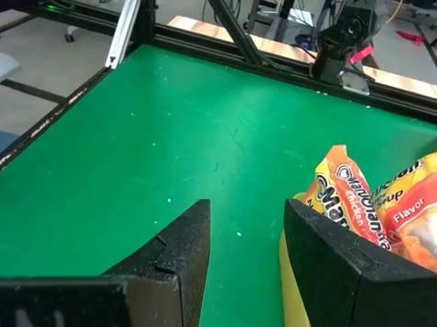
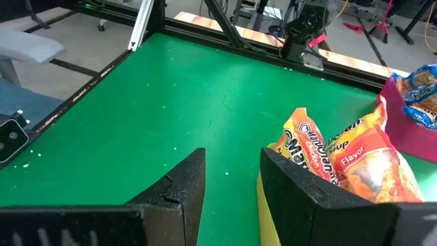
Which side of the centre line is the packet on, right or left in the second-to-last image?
right

